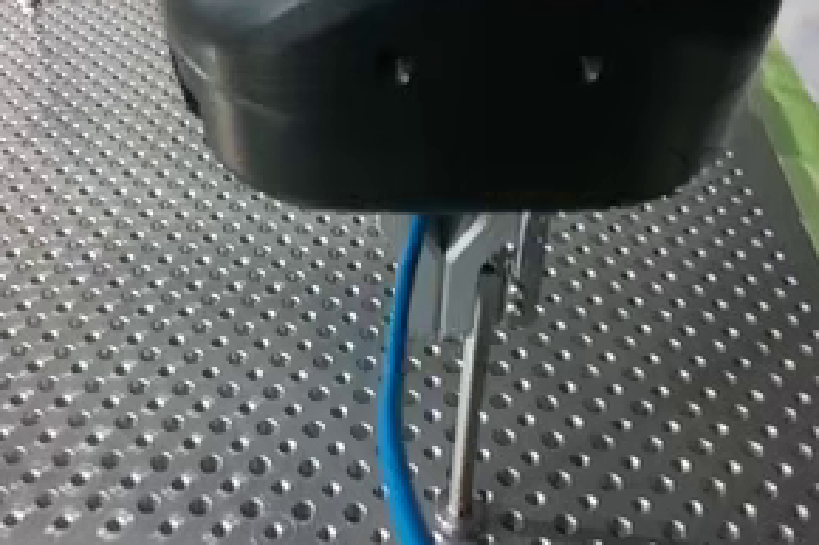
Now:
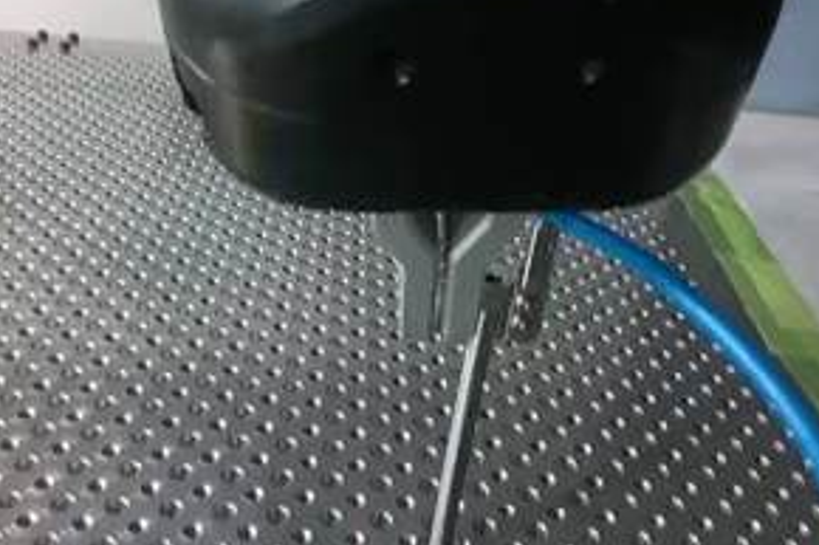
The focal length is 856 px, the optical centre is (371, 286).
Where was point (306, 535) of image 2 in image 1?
[335, 487]
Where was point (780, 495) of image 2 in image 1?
[816, 435]
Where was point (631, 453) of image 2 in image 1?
[662, 391]
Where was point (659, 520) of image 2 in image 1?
[684, 465]
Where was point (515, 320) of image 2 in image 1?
[510, 307]
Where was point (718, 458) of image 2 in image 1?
[754, 396]
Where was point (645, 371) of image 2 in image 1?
[687, 298]
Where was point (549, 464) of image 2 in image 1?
[576, 406]
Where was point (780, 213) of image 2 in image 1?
out of view
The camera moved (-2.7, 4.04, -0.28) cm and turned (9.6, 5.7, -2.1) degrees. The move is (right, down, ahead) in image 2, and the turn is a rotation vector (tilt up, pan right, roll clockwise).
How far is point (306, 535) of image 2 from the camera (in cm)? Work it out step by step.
Same point in image 1: (335, 487)
Lens distortion: small
Without the rotation = (335, 487) rotated by (-9.6, -5.7, 2.1) degrees = (234, 646)
Shift in y = 646 - 535 = 111 px
Pixels from centre = 646 - 286 = 360 px
Depth = (focal length * move down - pixels from centre * move ahead) / shift = (856 * 4.04 - 360 * (-0.28)) / 111 = (3458.24 - (-100.8)) / 111 = 3559.04 / 111 = 32.1 cm
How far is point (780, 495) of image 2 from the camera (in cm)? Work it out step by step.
Same point in image 1: (816, 435)
Lens distortion: small
Without the rotation = (816, 435) rotated by (-9.6, -5.7, 2.1) degrees = (722, 593)
Shift in y = 593 - 495 = 98 px
Pixels from centre = 593 - 286 = 307 px
Depth = (focal length * move down - pixels from centre * move ahead) / shift = (856 * 4.04 - 307 * (-0.28)) / 98 = (3458.24 - (-85.96)) / 98 = 3544.2 / 98 = 36.2 cm
